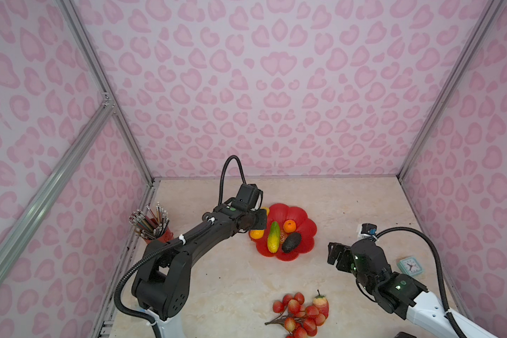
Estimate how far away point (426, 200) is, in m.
1.11
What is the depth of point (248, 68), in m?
0.91
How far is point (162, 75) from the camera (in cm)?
91.2
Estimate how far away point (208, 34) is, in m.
0.83
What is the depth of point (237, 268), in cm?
94.6
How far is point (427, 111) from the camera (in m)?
1.02
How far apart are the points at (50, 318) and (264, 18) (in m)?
1.04
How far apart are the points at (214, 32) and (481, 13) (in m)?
0.79
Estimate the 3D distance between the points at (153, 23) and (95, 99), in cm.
31.9
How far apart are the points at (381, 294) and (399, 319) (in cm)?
35.9
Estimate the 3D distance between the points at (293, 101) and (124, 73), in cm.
59.6
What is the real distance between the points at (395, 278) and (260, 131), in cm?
73.9
